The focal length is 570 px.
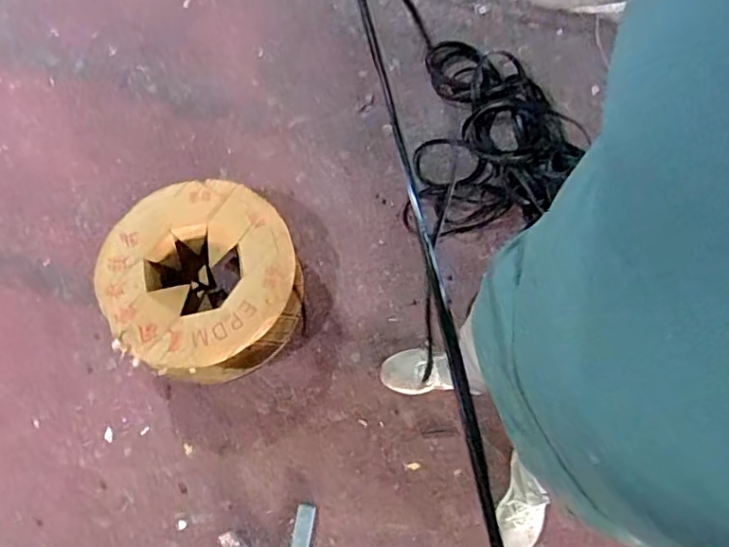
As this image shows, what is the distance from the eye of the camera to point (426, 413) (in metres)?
1.47

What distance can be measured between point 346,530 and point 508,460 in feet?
1.43

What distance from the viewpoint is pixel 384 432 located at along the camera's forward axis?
57.59 inches

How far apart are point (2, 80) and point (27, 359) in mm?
885

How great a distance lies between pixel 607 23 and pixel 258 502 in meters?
1.79

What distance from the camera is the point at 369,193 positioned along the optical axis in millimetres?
1680

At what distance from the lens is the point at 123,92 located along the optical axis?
5.817 ft

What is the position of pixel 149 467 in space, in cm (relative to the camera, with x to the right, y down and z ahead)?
(-54.4, 49.1, 142.7)

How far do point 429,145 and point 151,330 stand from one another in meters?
0.94

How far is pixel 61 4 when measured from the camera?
1.85 m

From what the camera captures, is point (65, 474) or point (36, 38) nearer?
point (65, 474)

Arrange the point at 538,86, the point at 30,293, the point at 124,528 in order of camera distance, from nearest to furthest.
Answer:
the point at 124,528 → the point at 30,293 → the point at 538,86

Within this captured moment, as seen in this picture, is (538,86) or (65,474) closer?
(65,474)

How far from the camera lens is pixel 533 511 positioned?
4.338 ft

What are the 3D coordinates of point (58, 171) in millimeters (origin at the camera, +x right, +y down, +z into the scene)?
(-904, -300, 1668)

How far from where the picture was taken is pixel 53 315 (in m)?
1.54

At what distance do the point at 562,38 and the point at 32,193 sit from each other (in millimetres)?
1705

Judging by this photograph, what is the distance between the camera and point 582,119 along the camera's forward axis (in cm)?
172.1

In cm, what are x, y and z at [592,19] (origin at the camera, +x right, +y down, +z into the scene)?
(74.9, -83.6, 185.8)

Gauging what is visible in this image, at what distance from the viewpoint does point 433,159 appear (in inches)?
65.73

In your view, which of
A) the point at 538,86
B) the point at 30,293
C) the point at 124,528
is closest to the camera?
the point at 124,528

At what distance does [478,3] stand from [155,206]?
1238 millimetres
